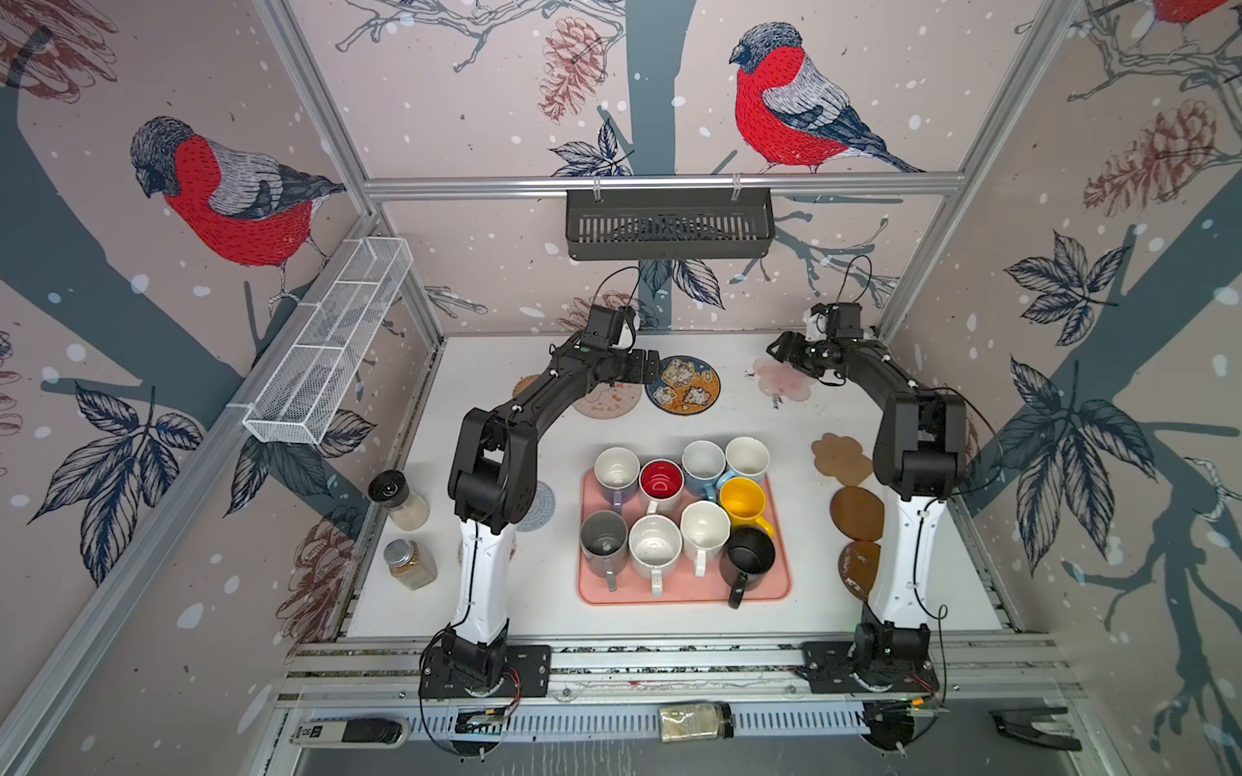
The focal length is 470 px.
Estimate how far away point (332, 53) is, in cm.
78.1
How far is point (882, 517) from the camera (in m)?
0.660
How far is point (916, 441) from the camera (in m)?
0.610
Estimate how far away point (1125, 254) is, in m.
0.628
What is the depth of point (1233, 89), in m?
0.512
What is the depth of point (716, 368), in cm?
116.0
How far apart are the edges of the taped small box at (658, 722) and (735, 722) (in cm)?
11.0
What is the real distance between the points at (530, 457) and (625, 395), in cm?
55.8
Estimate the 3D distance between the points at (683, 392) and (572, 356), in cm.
43.8
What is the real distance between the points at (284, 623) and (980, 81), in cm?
148.0
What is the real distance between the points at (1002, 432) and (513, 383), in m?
1.007
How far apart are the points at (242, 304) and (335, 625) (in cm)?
57.1
